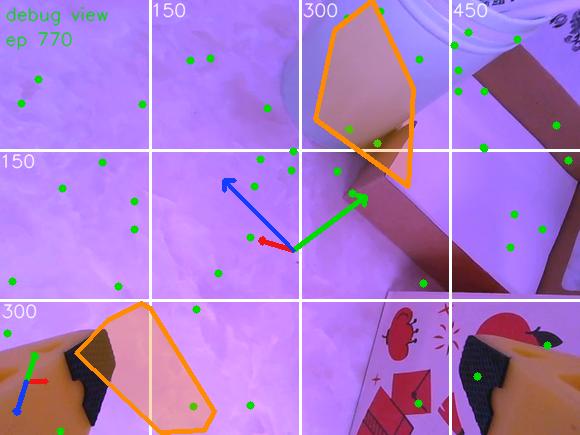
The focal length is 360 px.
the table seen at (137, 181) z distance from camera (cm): 23.9
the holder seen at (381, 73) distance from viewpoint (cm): 20.7
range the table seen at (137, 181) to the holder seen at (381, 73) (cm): 16.9
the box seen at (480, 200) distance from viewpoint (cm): 32.8
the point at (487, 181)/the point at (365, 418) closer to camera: point at (365, 418)
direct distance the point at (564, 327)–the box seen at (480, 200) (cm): 19.3
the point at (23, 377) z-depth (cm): 6.7
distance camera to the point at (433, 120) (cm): 32.7
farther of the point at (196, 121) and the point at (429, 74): point at (196, 121)
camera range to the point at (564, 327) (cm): 15.6
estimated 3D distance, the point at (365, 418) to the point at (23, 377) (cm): 23.0
